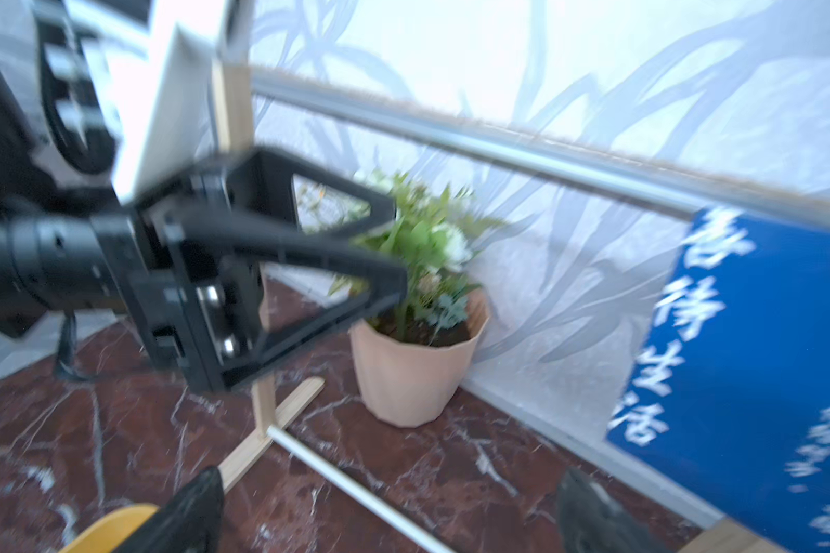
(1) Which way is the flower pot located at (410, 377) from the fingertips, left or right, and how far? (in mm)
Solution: Roughly 28 millimeters right.
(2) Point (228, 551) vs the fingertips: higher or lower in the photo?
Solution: Point (228, 551) is lower in the photo.
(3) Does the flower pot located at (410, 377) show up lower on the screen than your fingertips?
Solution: No.
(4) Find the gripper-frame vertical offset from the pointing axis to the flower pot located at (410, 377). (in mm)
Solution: Go 223 millimeters down.
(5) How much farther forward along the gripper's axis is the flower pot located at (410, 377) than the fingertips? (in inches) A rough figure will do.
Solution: Estimated 12 inches.
